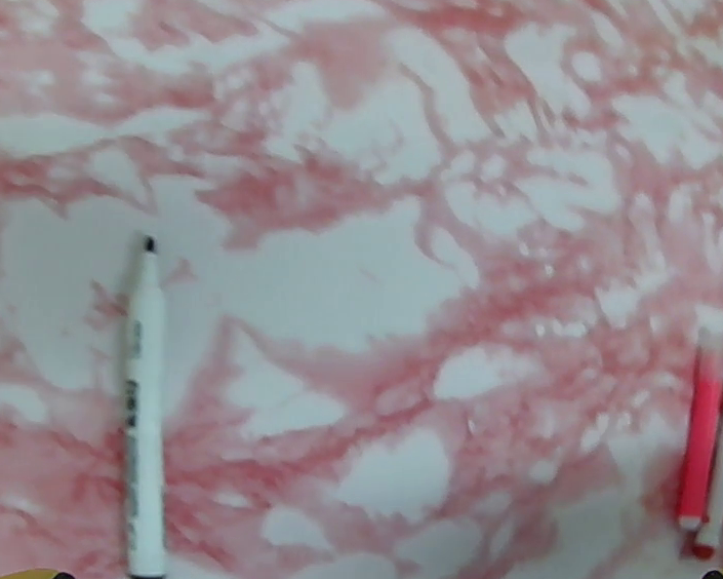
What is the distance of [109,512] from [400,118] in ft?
0.791

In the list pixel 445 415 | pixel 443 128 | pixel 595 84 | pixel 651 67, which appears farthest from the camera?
pixel 651 67

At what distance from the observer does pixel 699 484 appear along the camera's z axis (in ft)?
1.243

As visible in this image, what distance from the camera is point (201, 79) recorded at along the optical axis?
0.312 meters

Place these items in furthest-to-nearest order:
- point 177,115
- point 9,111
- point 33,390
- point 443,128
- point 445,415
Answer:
point 443,128 → point 445,415 → point 177,115 → point 9,111 → point 33,390

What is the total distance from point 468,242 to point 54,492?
0.767ft

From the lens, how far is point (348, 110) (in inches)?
13.62

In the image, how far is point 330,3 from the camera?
36.0cm

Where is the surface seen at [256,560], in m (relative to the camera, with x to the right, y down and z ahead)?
(-0.043, 0.110, 0.267)

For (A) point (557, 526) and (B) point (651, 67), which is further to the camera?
(B) point (651, 67)

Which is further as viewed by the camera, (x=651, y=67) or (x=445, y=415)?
(x=651, y=67)

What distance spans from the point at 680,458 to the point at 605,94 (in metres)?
0.251

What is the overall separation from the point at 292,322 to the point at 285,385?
28 millimetres

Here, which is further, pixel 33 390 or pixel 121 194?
pixel 121 194

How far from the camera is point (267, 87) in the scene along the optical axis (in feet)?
1.073

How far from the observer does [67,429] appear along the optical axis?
247 millimetres

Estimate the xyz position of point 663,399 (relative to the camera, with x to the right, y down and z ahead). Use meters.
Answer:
(0.186, 0.069, 0.397)

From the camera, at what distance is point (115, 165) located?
283 millimetres

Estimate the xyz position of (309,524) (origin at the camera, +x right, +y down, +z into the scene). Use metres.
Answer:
(-0.022, 0.099, 0.281)

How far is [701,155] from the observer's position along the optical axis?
49.1 cm

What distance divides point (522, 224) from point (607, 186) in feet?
0.283

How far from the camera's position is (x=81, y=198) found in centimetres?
27.3

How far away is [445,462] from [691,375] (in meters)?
0.205
